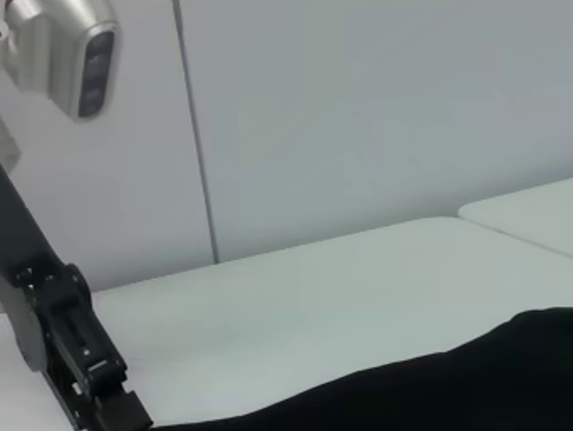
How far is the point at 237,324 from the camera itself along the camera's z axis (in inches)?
26.11

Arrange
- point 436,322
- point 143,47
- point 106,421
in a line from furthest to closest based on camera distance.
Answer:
1. point 143,47
2. point 436,322
3. point 106,421

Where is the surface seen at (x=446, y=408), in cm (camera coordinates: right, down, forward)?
(7.9, 9.6, 49.5)

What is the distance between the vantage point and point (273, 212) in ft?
2.717

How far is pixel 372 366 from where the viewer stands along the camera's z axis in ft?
1.858

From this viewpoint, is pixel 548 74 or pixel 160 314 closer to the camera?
pixel 160 314

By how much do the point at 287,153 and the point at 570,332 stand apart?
12.66 inches

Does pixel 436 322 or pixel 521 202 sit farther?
pixel 521 202

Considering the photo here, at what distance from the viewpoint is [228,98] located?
79.1cm

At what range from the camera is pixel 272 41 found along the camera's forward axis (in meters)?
0.792

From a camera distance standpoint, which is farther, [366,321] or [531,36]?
[531,36]

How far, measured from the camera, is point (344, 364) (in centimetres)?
57.6

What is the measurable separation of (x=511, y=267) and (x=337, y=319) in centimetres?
14.2

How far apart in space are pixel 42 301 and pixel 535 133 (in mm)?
557

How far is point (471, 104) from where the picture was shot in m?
0.873

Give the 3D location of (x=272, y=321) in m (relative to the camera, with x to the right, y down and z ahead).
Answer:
(-0.010, 0.069, 0.662)

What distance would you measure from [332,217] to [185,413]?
0.337 meters

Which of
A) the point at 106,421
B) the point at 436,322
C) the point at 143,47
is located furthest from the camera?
the point at 143,47

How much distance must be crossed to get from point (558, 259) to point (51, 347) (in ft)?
1.244

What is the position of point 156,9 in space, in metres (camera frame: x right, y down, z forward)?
(-0.092, -0.147, 0.754)

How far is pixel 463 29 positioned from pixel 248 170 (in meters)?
0.217

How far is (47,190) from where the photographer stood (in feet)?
2.484

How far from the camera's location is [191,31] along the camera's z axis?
76.8 cm
